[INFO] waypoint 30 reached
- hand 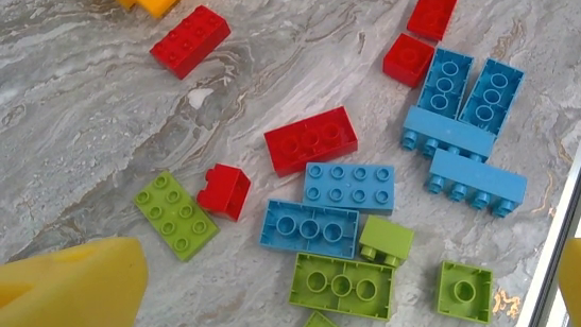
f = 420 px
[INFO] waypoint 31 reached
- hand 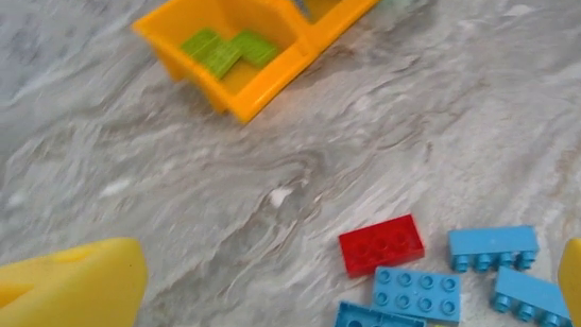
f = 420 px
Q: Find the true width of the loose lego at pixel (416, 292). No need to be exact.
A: I'd say 32 millimeters.
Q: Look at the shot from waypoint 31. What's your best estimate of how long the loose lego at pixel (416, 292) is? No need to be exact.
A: around 64 millimeters
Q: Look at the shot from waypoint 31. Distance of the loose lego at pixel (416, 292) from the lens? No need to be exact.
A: That's 306 millimeters.
